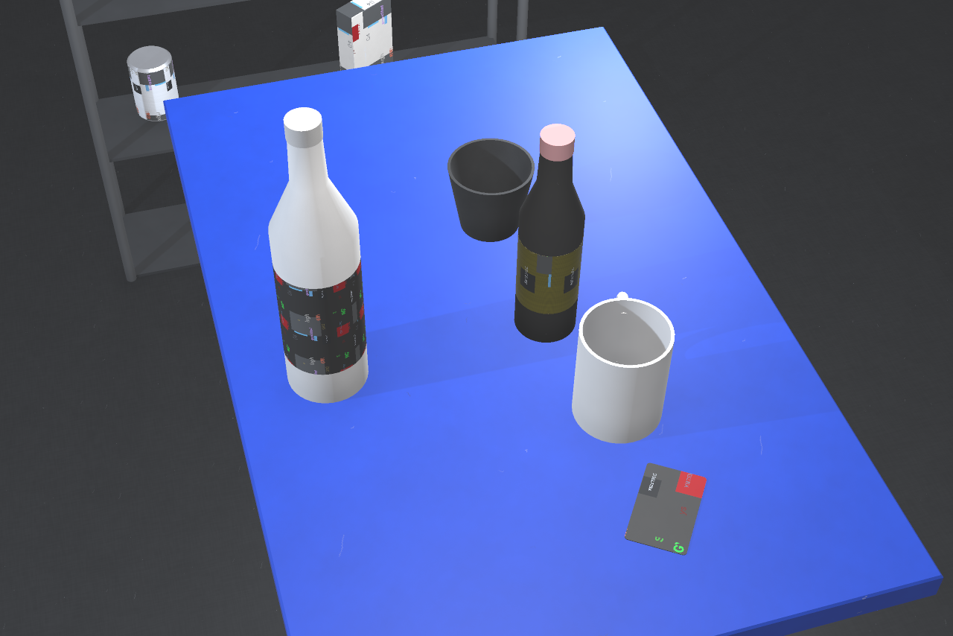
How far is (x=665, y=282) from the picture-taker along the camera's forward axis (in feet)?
4.59

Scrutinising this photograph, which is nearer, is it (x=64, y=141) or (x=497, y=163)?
(x=497, y=163)

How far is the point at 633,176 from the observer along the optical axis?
4.953 feet

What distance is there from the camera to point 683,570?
116.5 centimetres

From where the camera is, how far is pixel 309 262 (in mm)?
1154

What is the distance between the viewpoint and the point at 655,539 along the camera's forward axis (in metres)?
1.19

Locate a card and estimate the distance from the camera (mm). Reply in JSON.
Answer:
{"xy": [665, 509], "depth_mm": 1207}

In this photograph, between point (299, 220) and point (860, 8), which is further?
point (860, 8)

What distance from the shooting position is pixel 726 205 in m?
2.68

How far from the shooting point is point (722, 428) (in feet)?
4.17

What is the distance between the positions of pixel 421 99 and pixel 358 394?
0.45 m

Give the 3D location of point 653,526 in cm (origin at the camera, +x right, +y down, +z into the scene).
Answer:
(15.1, 17.9, 119.4)

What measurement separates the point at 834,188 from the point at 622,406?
1639 millimetres

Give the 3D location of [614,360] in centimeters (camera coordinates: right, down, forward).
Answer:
(12.8, 4.0, 129.6)

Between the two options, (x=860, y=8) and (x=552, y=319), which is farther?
(x=860, y=8)

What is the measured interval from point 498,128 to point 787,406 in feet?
1.58

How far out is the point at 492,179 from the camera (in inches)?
57.41

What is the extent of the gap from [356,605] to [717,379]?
1.339 ft
